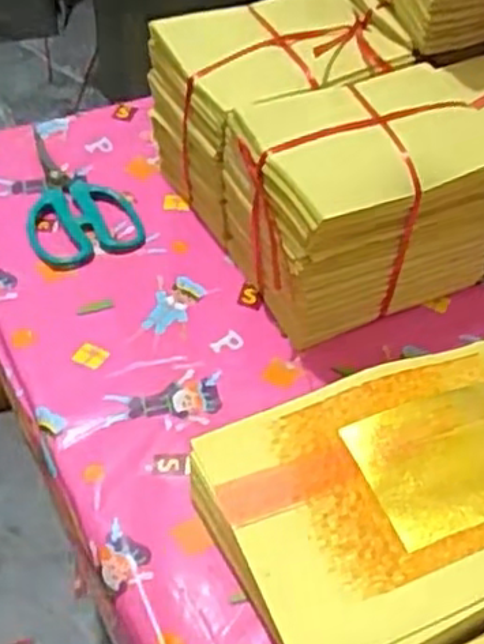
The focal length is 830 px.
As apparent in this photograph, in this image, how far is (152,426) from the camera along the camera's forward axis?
54.5 cm

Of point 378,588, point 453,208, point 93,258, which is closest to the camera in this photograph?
point 378,588

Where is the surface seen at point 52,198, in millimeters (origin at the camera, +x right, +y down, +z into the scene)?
(-148, -97, 686)

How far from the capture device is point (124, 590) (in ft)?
1.55

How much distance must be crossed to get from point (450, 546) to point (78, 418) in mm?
254

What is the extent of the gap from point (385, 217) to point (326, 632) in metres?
0.26

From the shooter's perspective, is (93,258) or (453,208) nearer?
(453,208)

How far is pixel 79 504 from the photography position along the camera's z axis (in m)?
0.51

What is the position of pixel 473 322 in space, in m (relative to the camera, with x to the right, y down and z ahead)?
(0.175, 0.000, 0.615)

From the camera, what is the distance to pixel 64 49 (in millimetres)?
2121

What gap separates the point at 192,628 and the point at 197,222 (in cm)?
32.9

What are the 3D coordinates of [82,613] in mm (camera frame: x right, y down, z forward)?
(-237, 437, 1253)

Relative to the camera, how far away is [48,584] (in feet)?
4.18

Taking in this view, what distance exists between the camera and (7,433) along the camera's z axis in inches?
54.65

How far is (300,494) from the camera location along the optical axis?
0.47 metres

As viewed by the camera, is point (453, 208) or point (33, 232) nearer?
point (453, 208)

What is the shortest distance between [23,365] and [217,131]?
0.680 ft

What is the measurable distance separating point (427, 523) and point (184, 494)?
0.15 meters

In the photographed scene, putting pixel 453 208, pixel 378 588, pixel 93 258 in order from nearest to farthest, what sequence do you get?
pixel 378 588 → pixel 453 208 → pixel 93 258

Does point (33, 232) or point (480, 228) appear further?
point (33, 232)

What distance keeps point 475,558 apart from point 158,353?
261 millimetres

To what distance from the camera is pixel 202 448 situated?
19.40 inches

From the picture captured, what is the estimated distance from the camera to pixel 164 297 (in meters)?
0.62
